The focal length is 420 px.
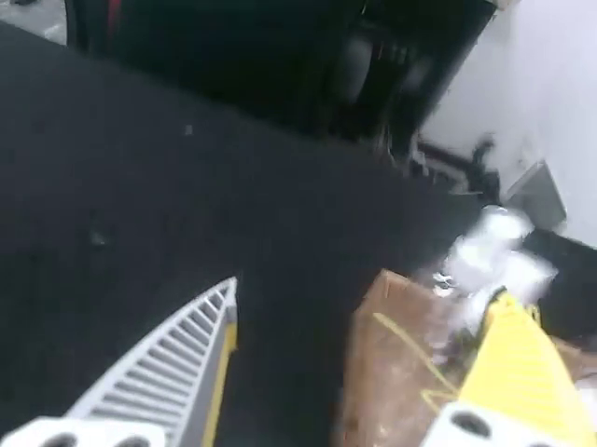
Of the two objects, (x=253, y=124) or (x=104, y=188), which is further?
(x=253, y=124)

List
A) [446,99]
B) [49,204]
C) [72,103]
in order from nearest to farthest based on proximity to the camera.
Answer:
[49,204] → [72,103] → [446,99]

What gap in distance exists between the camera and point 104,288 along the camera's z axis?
10.08 inches

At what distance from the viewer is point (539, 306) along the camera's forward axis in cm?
36.7

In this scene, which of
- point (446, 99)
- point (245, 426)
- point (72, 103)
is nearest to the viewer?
point (245, 426)

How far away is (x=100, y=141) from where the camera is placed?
0.335 meters

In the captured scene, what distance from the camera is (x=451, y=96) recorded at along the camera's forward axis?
61.77 inches

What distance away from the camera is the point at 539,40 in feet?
4.368

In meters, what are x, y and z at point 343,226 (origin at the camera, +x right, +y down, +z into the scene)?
(0.047, 0.008, 0.352)

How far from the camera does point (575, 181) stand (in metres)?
1.133

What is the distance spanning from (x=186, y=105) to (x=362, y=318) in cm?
25.1

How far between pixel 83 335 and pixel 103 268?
45 mm

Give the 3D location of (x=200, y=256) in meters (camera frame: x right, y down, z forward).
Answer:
(-0.060, 0.027, 0.292)

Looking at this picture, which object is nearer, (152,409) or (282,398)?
(152,409)

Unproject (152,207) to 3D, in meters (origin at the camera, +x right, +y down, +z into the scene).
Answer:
(-0.097, -0.007, 0.307)

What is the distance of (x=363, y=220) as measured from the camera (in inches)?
14.36

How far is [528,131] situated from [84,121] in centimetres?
148.7

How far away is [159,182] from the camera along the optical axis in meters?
0.324

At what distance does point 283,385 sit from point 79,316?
123 mm

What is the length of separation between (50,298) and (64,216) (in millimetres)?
61

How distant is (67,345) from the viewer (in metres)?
0.229

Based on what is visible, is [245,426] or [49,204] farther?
[49,204]
